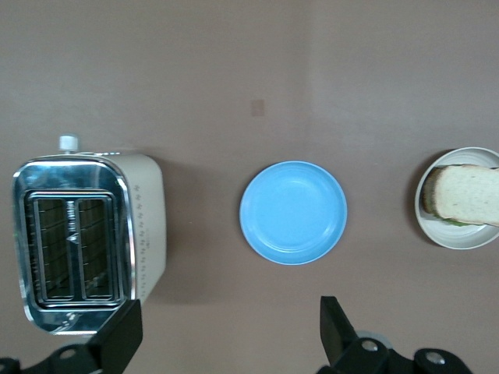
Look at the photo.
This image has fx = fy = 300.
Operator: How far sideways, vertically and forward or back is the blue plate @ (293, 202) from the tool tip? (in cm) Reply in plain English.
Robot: The blue plate is 8.9 centimeters to the right, 0.2 centimeters up and 41.5 centimeters forward.
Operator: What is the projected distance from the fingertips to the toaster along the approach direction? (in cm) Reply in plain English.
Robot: 24.2 centimeters.
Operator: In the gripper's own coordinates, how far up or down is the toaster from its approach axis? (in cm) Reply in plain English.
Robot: That's 0.6 centimeters up, gripper frame.
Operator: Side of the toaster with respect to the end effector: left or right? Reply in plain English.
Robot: I'd say left.
